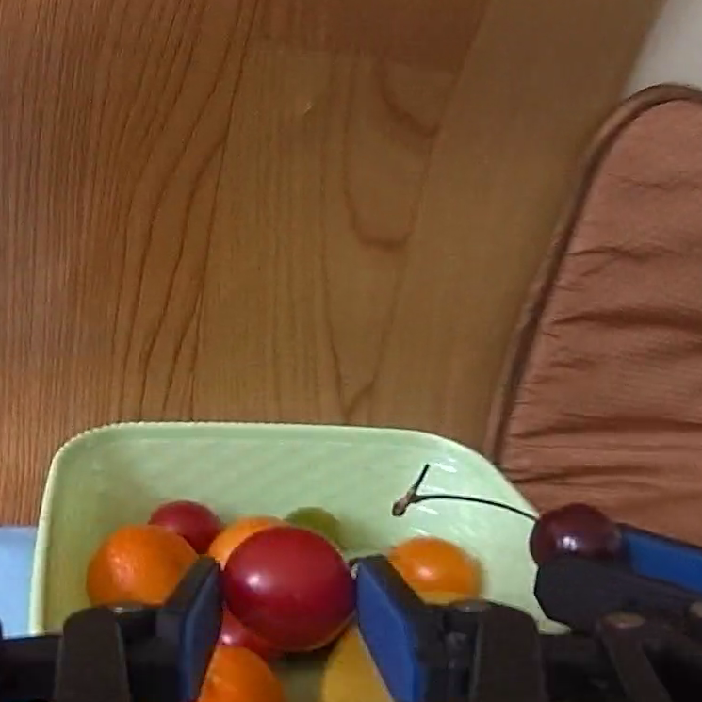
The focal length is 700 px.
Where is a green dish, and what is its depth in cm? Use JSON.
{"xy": [246, 456], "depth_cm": 26.9}
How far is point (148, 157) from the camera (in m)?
0.243
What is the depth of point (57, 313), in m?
0.272
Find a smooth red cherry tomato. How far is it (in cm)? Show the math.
Pixel: (288, 585)
Opposite edges: (239, 545), (342, 628)
Size in pixels = sqrt((342 - 239)**2 + (628 - 545)**2) = 132 px
True size ~ 2.9 cm
Depth = focal length * true size / size in pixels = 700 * 2.9 / 132 = 15.4 cm
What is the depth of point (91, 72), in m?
0.214
